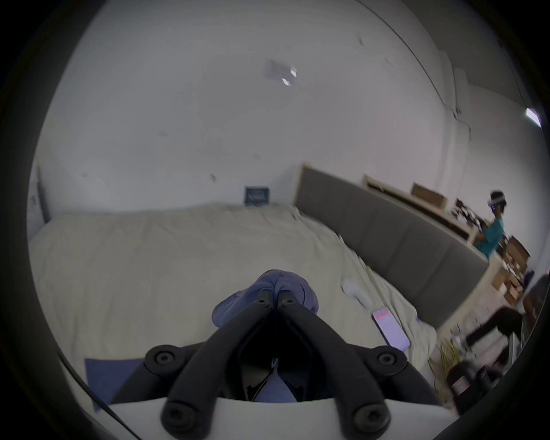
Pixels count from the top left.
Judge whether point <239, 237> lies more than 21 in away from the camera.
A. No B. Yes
B.

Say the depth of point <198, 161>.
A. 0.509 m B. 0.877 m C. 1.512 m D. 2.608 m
B.

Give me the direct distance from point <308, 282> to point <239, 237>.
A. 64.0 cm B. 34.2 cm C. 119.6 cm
B.

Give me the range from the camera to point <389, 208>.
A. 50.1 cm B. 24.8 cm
A.

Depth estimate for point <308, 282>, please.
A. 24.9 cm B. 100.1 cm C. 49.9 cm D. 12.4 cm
C.

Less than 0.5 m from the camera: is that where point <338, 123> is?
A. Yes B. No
B.

